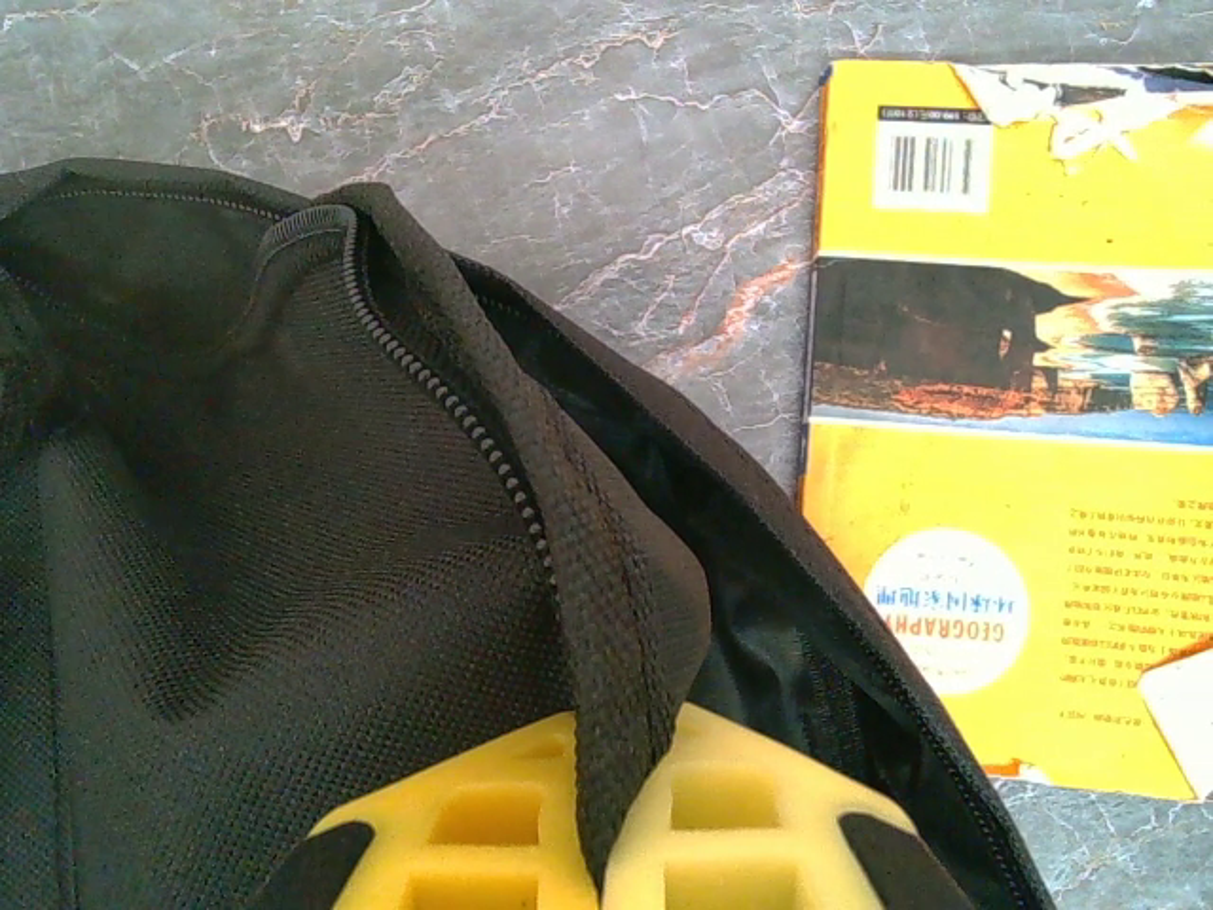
Question: I need the width of the white paper barcode label located at (x=933, y=150). Measure in cm. Roughly is fine.
Answer: 4

Question: How far is the white paper barcode label located at (x=933, y=150) from me, looking through this camera? Measure in cm. Roughly is fine.
Answer: 24

